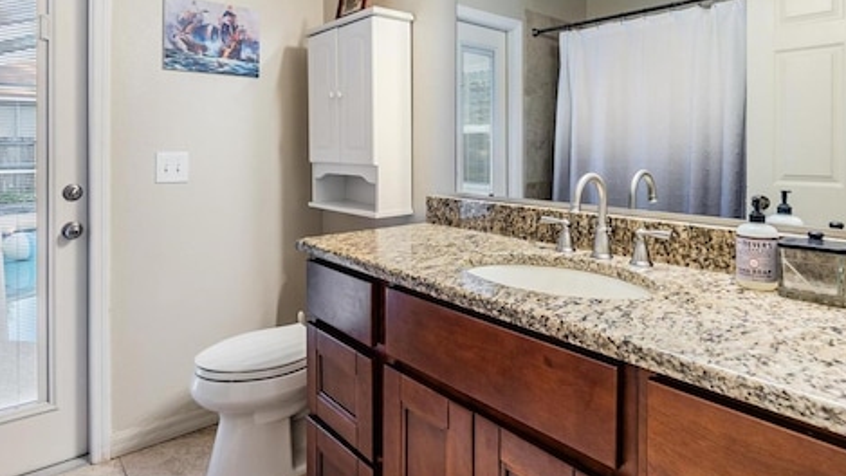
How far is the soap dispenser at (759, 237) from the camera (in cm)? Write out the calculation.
Edge pixels: (757, 195), (757, 289)
True size: about 18.3 cm
Apparent size = 289 - 195 = 94 px
Focal length: about 520 px
Depth = focal length * true size / apparent size = 520 * 18.3 / 94 = 101.2 cm
